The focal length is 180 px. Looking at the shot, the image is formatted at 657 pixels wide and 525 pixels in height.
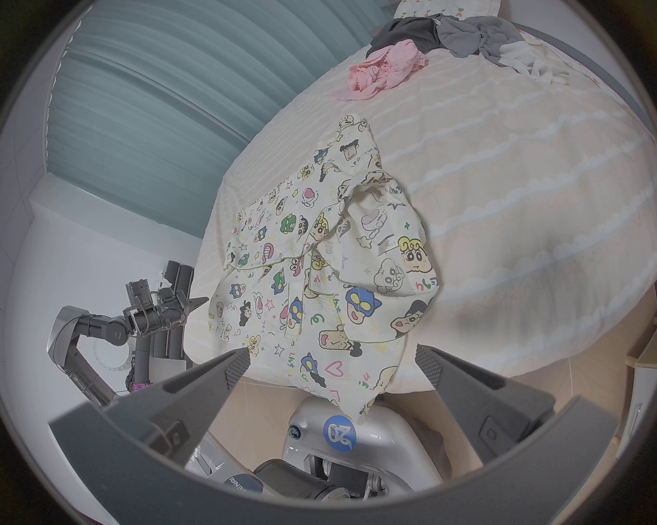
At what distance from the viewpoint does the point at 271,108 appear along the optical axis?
1.081 metres

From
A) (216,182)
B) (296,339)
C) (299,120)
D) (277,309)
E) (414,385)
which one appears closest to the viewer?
(414,385)

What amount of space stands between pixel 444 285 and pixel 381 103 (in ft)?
1.407

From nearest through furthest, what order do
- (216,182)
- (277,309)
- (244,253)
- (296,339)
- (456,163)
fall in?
(456,163) → (296,339) → (277,309) → (244,253) → (216,182)

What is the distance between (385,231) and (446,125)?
0.710ft

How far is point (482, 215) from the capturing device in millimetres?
156

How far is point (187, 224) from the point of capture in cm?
193.8

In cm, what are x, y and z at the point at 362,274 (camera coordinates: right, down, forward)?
(4.6, 1.6, 23.0)

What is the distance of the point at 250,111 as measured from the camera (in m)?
1.062

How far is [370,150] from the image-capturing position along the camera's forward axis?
288 millimetres

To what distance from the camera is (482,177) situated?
0.528 feet

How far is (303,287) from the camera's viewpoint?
29.1cm

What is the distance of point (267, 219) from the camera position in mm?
459

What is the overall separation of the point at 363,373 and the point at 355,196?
24.3 centimetres

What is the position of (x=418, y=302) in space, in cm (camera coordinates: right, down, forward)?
(8.9, 3.9, 16.0)

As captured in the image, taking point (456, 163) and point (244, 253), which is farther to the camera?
point (244, 253)

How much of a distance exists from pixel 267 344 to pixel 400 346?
9.65 inches

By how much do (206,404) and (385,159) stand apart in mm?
347

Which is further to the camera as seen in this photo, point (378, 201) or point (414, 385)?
point (378, 201)

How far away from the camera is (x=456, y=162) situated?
0.186 metres

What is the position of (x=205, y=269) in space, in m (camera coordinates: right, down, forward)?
(-0.593, 0.035, 0.754)

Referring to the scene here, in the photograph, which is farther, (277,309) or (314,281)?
(277,309)

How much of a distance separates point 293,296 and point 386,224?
0.633ft
